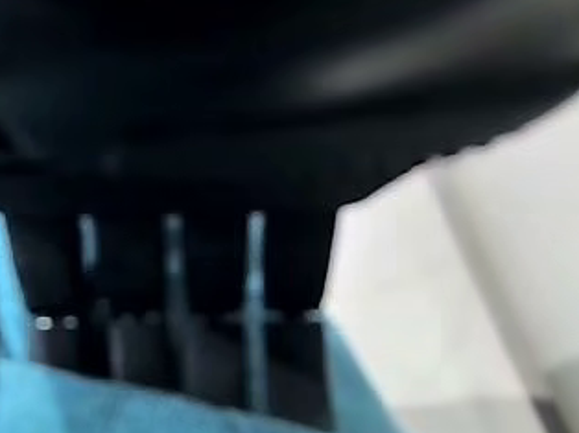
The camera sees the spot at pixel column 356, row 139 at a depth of 2.7 inches.
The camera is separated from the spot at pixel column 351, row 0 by 2.1 inches.
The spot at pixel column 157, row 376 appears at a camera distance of 4.2 inches.
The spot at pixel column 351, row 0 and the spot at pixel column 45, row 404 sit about 3.0 inches from each other.
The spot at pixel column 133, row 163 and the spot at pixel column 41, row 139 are 0.4 inches apart.
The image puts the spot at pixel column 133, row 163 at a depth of 2.6 inches.
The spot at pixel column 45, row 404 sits 3.5 inches from the camera.
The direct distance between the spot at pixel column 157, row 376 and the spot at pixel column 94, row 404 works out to 0.7 inches.
